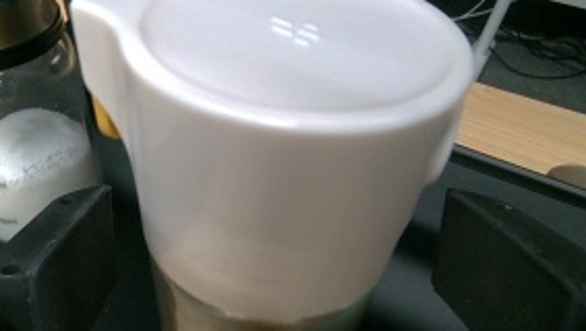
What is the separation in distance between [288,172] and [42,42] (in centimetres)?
10.5

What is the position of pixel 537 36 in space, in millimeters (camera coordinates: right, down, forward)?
(821, -438, 1658)

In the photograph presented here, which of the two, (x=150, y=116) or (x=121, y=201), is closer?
(x=150, y=116)

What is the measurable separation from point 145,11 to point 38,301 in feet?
0.16

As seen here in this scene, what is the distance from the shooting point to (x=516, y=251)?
0.08 meters

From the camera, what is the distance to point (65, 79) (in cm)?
14.1

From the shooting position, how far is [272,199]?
6.6cm

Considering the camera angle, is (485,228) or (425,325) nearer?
(485,228)

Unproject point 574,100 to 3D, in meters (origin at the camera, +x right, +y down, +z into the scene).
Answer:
(0.818, -0.190, 1.439)

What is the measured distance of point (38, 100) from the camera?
0.14 m

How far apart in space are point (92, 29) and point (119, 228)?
136mm

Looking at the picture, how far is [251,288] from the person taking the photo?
0.08 metres

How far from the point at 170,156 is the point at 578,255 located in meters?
0.07

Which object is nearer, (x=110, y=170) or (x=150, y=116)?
(x=150, y=116)

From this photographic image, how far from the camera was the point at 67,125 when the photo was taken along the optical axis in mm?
150

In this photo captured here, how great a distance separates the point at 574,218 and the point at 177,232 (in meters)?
0.21

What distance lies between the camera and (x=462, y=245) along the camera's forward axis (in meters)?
0.09

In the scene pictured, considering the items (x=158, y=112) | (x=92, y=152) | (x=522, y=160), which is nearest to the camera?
(x=158, y=112)

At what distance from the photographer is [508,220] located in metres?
0.09

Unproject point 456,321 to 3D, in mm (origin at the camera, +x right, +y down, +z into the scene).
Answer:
(60, 58, 174)

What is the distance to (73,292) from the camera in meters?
0.07

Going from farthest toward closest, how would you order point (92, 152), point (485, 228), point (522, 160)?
1. point (522, 160)
2. point (92, 152)
3. point (485, 228)
